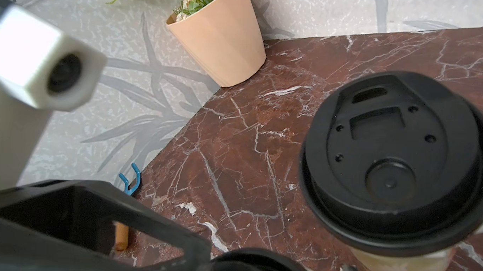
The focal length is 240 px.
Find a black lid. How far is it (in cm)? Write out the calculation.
Location: (401, 170)
Endpoints: (357, 247), (444, 86)
Size in pixels = sqrt((444 - 357)**2 + (247 - 86)**2) = 183 px
Real size ~ 7.7 cm
Distance from the camera = focal length * real size / size in pixels = 240 * 7.7 / 183 = 10.1 cm
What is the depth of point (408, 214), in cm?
8.8
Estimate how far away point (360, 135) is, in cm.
11.9
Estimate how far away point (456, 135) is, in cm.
9.3
